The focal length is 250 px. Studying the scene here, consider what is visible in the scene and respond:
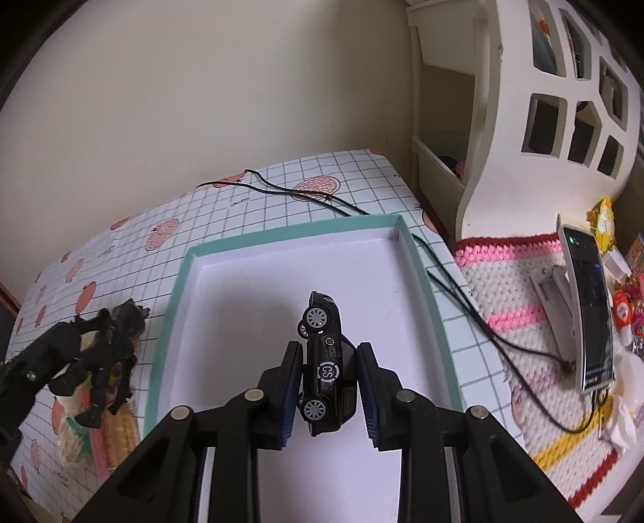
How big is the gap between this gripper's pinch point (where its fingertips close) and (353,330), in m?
0.07

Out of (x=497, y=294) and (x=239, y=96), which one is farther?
(x=239, y=96)

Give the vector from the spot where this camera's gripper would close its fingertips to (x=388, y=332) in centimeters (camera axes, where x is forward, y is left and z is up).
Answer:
(5.8, -4.7, -0.2)

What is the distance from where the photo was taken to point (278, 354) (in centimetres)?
18.8

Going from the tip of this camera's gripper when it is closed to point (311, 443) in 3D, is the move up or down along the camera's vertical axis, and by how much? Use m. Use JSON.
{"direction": "down", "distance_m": 0.073}

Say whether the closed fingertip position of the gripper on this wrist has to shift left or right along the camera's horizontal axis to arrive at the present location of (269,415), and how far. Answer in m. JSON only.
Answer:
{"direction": "left", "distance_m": 0.020}

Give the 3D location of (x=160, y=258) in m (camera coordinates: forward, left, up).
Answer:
(0.292, 0.235, 0.037)

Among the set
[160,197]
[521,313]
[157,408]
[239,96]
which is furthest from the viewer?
[160,197]

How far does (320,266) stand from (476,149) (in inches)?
9.22

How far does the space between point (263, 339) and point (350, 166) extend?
294mm

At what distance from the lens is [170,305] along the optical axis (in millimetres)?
199

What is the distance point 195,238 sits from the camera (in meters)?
0.30

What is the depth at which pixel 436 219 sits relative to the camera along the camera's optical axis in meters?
0.41

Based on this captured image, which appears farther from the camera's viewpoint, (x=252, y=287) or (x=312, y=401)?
(x=252, y=287)

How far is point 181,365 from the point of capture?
190 millimetres

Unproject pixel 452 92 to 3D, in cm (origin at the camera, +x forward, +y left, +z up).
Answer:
(31.0, -23.2, 35.4)

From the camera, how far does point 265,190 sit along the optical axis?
1.134 ft

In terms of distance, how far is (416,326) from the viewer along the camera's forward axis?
0.19 m

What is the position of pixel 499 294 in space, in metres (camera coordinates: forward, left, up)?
(0.202, -0.171, -0.010)

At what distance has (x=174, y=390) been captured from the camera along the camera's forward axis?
0.17 m

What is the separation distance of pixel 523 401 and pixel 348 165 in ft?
1.24

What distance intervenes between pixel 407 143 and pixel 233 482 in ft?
1.74

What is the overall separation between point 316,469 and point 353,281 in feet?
0.52

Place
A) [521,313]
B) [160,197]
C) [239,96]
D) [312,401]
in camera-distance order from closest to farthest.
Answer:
1. [312,401]
2. [521,313]
3. [239,96]
4. [160,197]

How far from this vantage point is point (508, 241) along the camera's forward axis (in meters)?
0.22

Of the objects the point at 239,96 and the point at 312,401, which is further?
the point at 239,96

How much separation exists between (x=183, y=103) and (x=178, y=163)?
0.417 feet
